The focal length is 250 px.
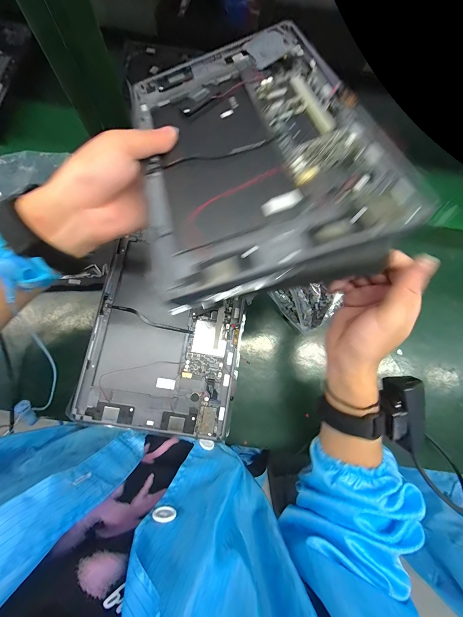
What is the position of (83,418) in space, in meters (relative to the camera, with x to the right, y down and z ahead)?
(-0.157, 0.117, 0.271)

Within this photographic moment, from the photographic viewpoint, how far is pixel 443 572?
509 mm

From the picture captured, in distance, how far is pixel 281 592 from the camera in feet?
0.672

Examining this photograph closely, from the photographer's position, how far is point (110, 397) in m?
0.285

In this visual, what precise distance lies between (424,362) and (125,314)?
1.459ft

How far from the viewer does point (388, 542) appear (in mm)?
237

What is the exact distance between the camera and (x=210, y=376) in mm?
294

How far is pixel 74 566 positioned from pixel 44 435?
0.560 ft

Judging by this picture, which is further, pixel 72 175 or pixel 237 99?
pixel 237 99

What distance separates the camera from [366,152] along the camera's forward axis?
0.171 metres

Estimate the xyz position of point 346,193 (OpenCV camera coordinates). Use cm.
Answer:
(7.3, -7.4, 16.2)

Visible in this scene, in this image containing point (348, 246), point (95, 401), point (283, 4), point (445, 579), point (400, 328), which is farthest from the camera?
point (283, 4)

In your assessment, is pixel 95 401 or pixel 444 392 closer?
pixel 95 401

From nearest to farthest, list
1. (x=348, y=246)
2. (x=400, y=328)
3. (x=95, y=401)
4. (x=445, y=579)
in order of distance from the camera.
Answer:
(x=348, y=246), (x=400, y=328), (x=95, y=401), (x=445, y=579)

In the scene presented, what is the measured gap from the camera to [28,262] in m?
0.193

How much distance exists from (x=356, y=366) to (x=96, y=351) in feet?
0.898

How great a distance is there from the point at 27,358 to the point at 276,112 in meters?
0.445

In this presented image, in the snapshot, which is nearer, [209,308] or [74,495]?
[74,495]

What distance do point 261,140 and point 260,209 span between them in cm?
6.9

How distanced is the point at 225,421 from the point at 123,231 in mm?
222

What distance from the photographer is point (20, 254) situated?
189 millimetres

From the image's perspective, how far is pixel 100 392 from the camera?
28.4 cm

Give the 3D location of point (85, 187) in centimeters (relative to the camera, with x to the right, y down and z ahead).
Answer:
(-10.4, -8.7, 18.2)
